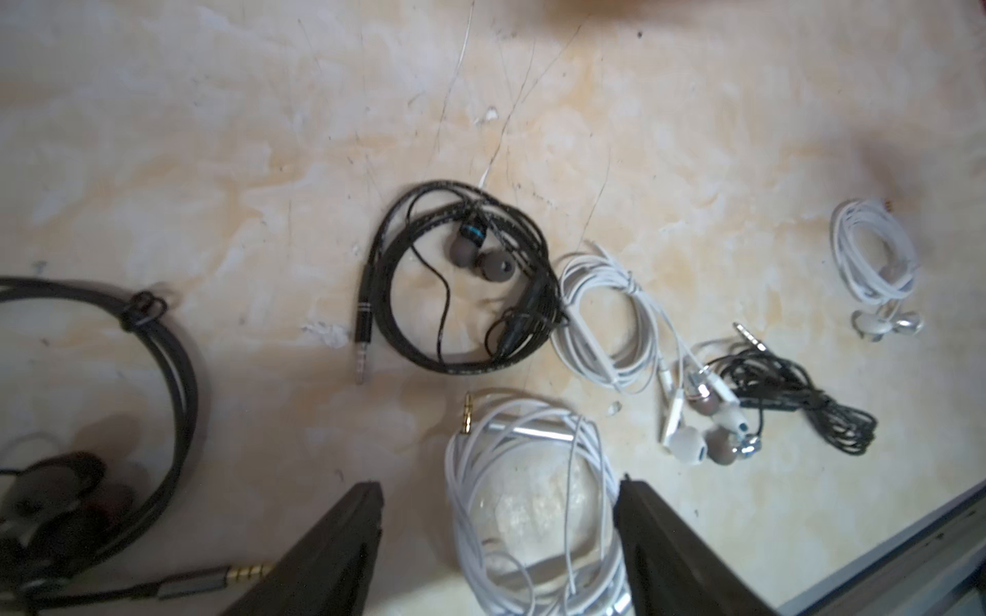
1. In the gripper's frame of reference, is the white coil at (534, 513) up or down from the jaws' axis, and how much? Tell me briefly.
You'd move 4.8 centimetres down.
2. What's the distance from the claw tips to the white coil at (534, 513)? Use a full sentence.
The white coil at (534, 513) is located 5.8 centimetres from the end effector's fingertips.
